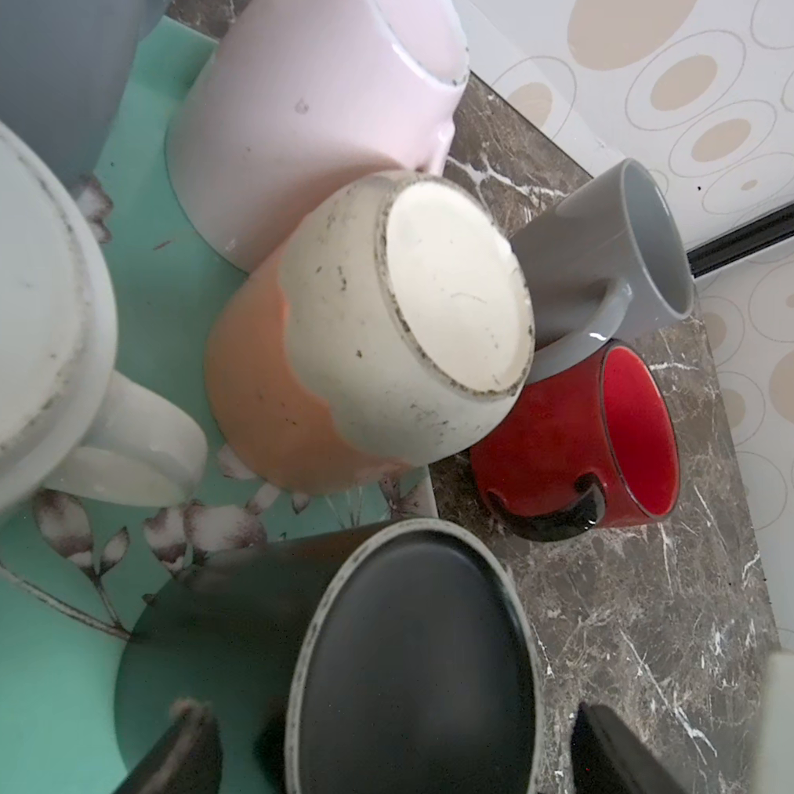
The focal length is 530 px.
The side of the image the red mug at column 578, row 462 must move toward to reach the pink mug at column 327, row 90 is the left.
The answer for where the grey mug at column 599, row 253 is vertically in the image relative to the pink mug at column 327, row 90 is down.
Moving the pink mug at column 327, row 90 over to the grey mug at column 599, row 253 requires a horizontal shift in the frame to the right.
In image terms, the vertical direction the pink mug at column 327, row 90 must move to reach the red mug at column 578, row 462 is down.
